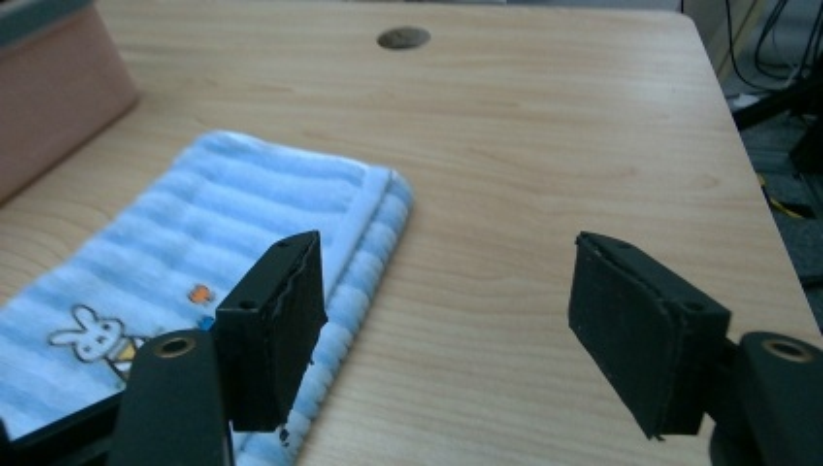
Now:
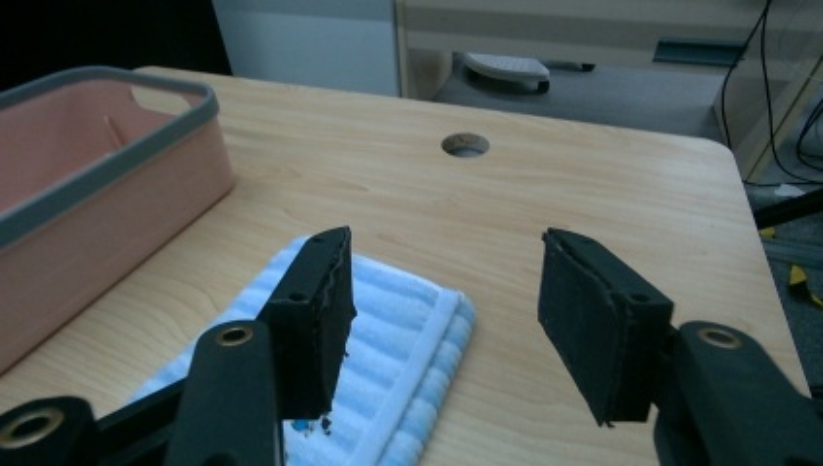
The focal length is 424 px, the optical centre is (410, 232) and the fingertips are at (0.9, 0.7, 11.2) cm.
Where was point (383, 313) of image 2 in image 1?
[302, 202]
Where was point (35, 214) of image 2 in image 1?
out of view
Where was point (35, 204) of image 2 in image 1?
out of view
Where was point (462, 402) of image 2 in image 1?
[400, 288]
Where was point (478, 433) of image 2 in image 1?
[418, 317]
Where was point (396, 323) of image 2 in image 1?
[317, 209]
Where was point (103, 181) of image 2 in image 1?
out of view
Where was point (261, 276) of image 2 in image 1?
[161, 179]
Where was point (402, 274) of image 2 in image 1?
[325, 157]
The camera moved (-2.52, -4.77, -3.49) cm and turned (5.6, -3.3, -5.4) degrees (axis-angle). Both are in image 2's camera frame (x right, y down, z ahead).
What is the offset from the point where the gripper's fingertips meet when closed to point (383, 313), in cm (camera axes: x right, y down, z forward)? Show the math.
Same point in image 1: (302, 202)
Lens distortion: small
Corrected for the turn = (302, 202) rotated by (-5.6, 3.3, 5.4) degrees = (329, 235)
Parallax in y = 235 - 313 = -78 px
Pixels from centre = 235 - 232 = 3 px
Depth = (focal length * move down - pixels from centre * move ahead) / parallax = (424 * (-4.77) - 3 * (-3.49)) / (-78) = (-2022.48 - (-10.47)) / (-78) = -2012.01 / (-78) = 25.8 cm
Right of the camera = (x - centre x) * depth / focal length = (383 - 410) * 25.8 / 424 = -1.6 cm
Down from the camera = (y - centre y) * depth / focal length = (313 - 232) * 25.8 / 424 = 4.9 cm
Offset = (right, down, depth) - fingertips = (-1.6, 4.9, 25.8) - (0.9, 0.7, 11.2) = (-2.5, 4.2, 14.6) cm
Between the fingers? no
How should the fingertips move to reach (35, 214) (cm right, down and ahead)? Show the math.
Same point in image 1: out of view, so can't triangulate
Depth by eye: about 24.1 cm
Right of the camera: about -21.6 cm
Down from the camera: about -1.0 cm
Offset = (right, down, depth) - fingertips = (-21.6, -1.0, 24.1) - (0.9, 0.7, 11.2) = (-22.5, -1.7, 12.9) cm
Between the fingers? no
